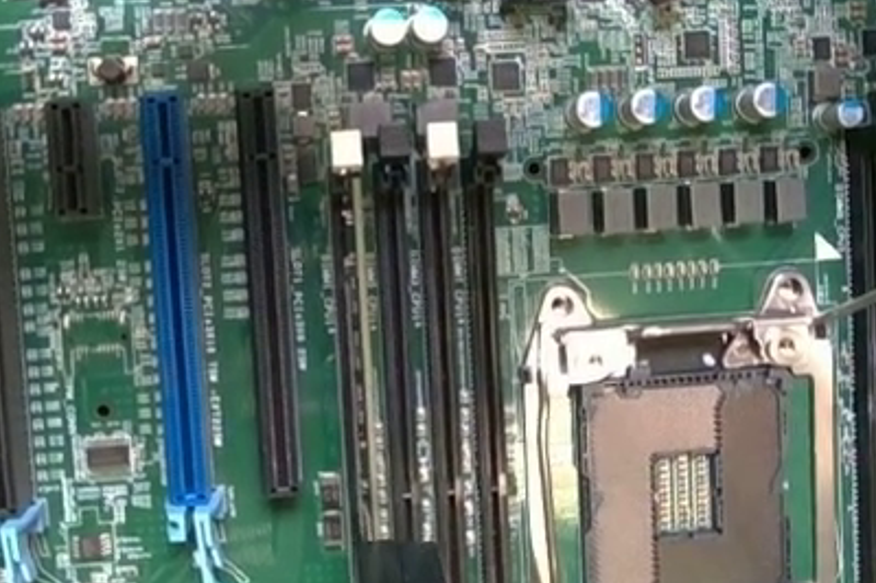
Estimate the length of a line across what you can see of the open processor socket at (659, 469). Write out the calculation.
Actual size: about 7.8 cm
Opposite edges: (524, 475), (837, 463)
Size in pixels = sqrt((837 - 524)^2 + (475 - 463)^2) = 313 px
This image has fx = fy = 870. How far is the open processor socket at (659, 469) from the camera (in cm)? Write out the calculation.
Depth = focal length * actual size / size in pixels = 870 * 7.8 / 313 = 21.7 cm
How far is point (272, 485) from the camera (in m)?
0.194
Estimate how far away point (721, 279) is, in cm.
20.5
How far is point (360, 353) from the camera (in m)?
0.199
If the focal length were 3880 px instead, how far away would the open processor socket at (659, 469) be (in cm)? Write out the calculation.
Depth = focal length * actual size / size in pixels = 3880 * 7.8 / 313 = 96.7 cm
